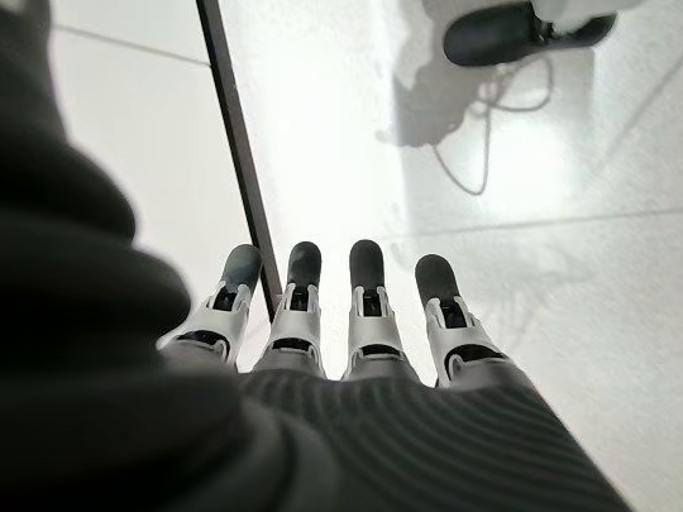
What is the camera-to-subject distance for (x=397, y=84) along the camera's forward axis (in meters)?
0.567

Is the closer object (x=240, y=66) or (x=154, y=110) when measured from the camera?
(x=154, y=110)

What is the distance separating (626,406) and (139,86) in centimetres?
77.0

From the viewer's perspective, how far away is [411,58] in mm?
555

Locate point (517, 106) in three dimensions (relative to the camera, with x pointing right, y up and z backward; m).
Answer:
(0.230, 0.196, -0.527)

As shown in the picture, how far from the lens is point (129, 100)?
15.79 inches

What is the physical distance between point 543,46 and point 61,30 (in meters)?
0.525

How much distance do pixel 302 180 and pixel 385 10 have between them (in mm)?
262

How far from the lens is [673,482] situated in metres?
0.578

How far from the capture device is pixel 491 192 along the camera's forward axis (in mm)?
564

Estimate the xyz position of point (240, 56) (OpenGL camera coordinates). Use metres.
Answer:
(-0.163, 0.322, -0.606)

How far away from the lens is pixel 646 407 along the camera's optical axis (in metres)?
0.565

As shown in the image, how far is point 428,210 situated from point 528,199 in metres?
0.132

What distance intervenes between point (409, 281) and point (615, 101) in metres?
0.340

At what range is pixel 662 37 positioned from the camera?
0.472m

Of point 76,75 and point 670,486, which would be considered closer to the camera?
point 76,75

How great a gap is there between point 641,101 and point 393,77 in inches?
11.85

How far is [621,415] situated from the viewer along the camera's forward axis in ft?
1.896

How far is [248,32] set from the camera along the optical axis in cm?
59.9

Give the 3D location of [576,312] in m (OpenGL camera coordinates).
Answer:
(0.328, -0.080, -0.564)

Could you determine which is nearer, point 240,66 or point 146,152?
point 146,152
